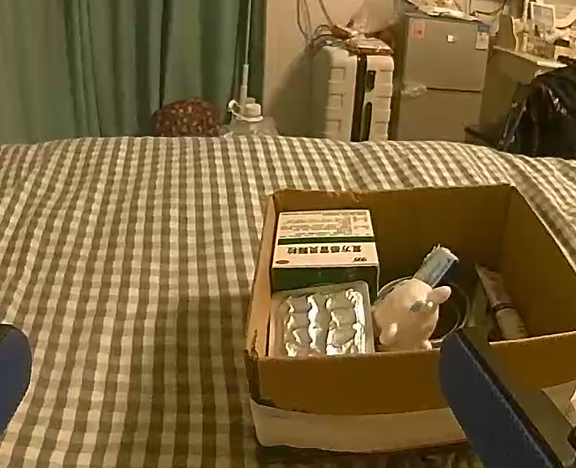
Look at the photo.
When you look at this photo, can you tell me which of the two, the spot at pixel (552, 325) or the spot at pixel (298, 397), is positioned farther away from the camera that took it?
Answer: the spot at pixel (552, 325)
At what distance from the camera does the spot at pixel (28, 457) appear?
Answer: ~279 millimetres
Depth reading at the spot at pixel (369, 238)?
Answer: ~369 millimetres
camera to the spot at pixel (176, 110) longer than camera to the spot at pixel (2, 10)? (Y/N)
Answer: Y
